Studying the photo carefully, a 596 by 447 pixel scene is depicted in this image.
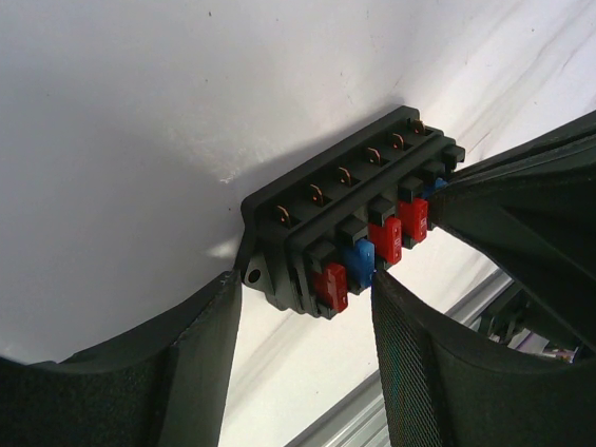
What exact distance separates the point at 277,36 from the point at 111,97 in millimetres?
54

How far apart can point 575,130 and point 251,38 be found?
9.8 cm

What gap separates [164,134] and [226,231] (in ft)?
0.135

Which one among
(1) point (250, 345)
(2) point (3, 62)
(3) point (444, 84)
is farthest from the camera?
(3) point (444, 84)

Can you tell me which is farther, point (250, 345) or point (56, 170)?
point (250, 345)

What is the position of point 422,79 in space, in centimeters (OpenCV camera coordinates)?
(5.7, -6.6, 18.7)

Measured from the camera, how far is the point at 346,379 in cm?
25.3

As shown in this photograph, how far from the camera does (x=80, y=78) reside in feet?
0.313

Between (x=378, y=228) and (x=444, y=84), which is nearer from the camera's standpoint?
(x=378, y=228)

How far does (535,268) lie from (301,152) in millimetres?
90

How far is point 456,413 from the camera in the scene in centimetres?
6.2

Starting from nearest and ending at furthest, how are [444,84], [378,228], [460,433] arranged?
[460,433] → [378,228] → [444,84]

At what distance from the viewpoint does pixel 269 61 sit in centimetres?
12.9

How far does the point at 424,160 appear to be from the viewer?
0.162m

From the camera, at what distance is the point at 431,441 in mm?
74

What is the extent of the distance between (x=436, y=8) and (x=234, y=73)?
10.6 cm

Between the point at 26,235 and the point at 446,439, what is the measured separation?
101 millimetres

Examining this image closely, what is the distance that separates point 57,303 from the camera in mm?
111

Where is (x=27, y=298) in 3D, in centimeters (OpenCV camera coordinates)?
(-6.9, 1.9, 10.6)

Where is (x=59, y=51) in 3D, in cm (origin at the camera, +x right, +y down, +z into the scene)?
(-5.2, -3.8, 9.1)

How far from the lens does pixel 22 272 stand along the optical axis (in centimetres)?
10.3

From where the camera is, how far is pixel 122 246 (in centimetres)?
11.8

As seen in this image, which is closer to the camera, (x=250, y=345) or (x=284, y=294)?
(x=284, y=294)
